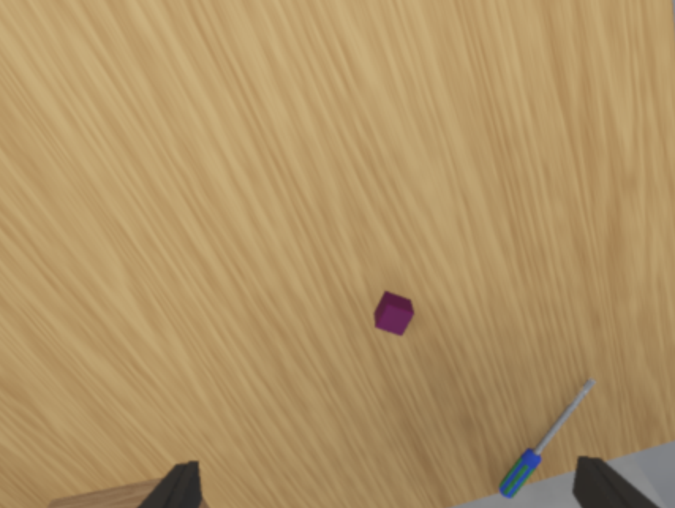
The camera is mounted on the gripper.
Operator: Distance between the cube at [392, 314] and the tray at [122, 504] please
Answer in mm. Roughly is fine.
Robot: 267
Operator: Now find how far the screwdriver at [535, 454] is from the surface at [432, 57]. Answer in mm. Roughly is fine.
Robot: 306
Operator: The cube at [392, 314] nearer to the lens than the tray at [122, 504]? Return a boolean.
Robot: true
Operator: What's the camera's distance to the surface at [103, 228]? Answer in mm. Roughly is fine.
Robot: 307
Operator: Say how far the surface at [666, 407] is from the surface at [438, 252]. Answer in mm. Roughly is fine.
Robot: 236
